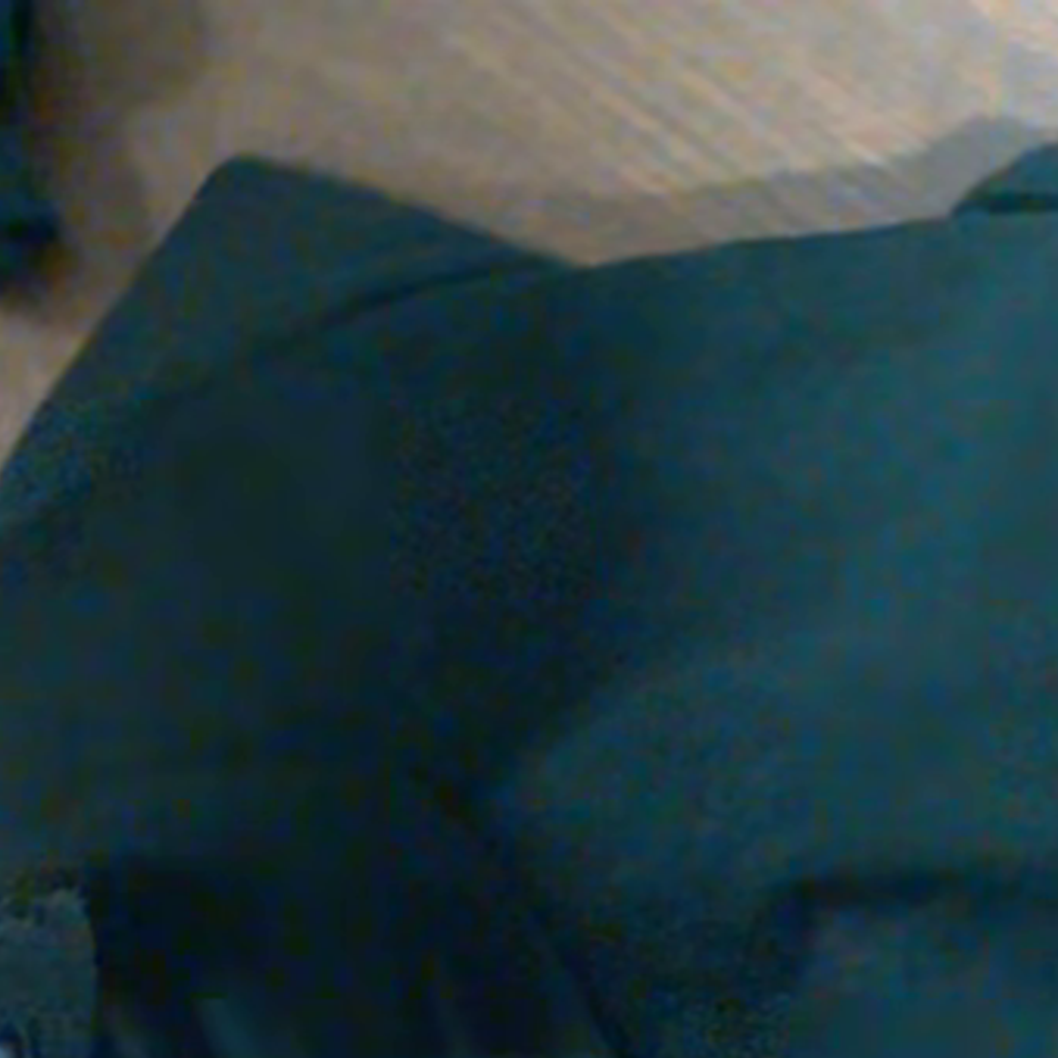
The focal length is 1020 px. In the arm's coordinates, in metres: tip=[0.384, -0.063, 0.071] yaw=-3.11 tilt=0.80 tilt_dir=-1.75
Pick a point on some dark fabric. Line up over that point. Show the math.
Dark fabric: at (635, 625)
Spot straight below the gripper: (488, 911)
Gap right in the picture ≈ 0.025 m
Gap up in the picture ≈ 0.050 m
Picture right, in the arm's axes = (cos(yaw), sin(yaw)) = (cos(-3.11), sin(-3.11)) = (-1.000, -0.032)
Picture up, in the arm's axes = (-sin(yaw), cos(yaw)) = (0.032, -1.000)
Move = gap right * picture right + gap up * picture up = 0.025 * (-1.000, -0.032) + 0.050 * (0.032, -1.000) = (-0.023, -0.051) m
Target = tip + move = (0.384, -0.063) + (-0.023, -0.051) = (0.361, -0.114) m
Distance to move = sqrt((-0.023)^2 + (-0.051)^2) = 0.056 m
Lined up before moving (within 0.02 m)? 0.056 >= 0.02, so no
